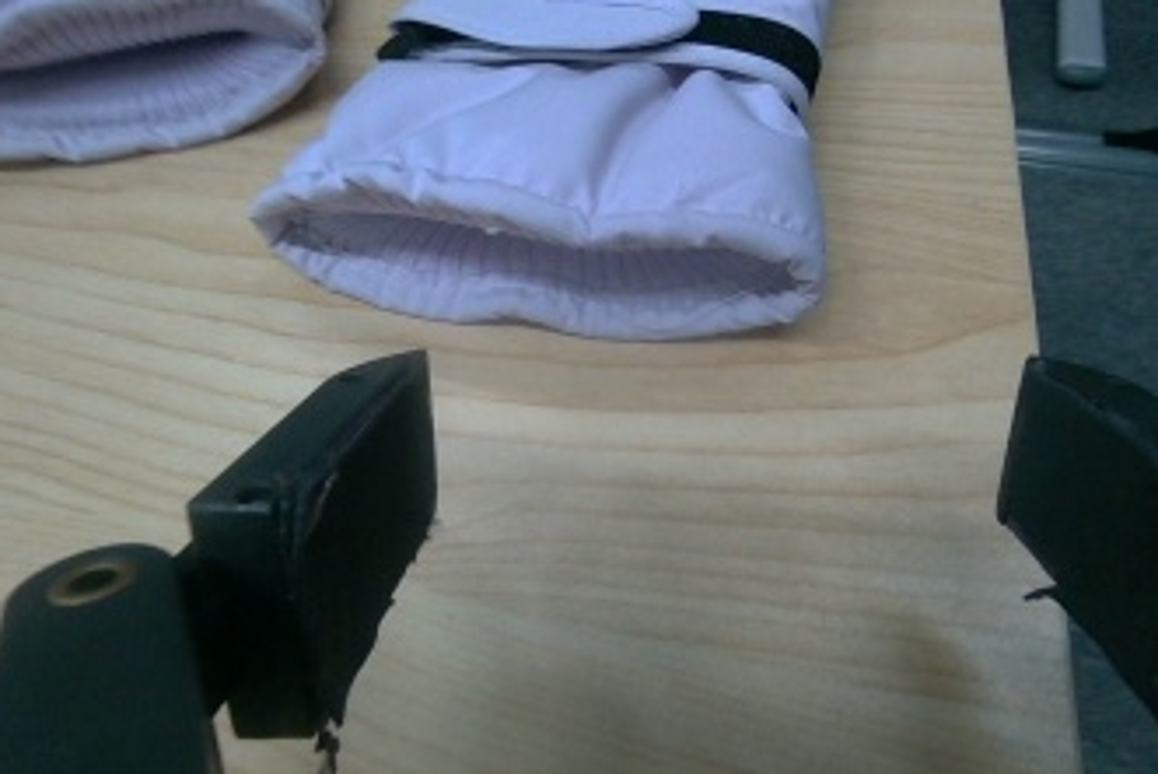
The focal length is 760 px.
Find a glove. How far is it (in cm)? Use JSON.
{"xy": [554, 176], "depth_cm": 13.5}
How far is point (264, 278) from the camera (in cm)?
17.6
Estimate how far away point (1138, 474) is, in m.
0.073
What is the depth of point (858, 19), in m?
0.230
